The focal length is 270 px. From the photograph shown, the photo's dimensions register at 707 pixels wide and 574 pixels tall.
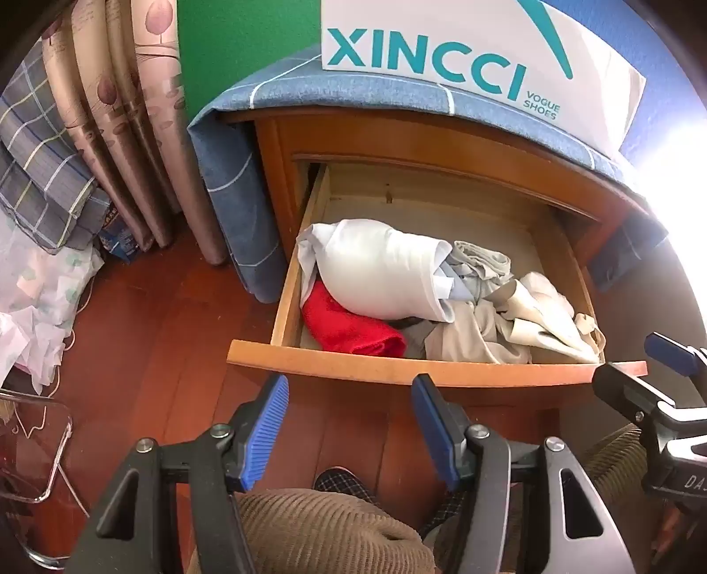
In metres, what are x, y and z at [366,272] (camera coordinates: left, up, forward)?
(-0.012, 0.021, 0.183)

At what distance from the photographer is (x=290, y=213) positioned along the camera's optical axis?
300 mm

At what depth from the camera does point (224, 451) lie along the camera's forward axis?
6.4 cm

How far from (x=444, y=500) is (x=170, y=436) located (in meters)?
0.564

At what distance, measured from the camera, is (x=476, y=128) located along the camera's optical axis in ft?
0.476

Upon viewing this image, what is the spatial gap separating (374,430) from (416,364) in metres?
0.384

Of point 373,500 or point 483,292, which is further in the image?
point 373,500

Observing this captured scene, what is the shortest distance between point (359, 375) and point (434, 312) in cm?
6.7

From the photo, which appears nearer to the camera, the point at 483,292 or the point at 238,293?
the point at 483,292

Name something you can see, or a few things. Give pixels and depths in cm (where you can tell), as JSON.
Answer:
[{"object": "white roll", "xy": [379, 269], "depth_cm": 17.6}, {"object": "drawer", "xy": [433, 366]}]

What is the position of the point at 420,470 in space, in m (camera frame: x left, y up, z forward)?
(-0.136, -0.318, 0.431)

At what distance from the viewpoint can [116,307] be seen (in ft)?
1.939

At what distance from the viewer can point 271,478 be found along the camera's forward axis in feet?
1.388

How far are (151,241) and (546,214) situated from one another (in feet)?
3.198

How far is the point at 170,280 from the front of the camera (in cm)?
63.4

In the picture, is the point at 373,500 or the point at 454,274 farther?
the point at 373,500

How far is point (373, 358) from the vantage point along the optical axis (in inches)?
5.96

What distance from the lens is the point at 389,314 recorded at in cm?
20.0
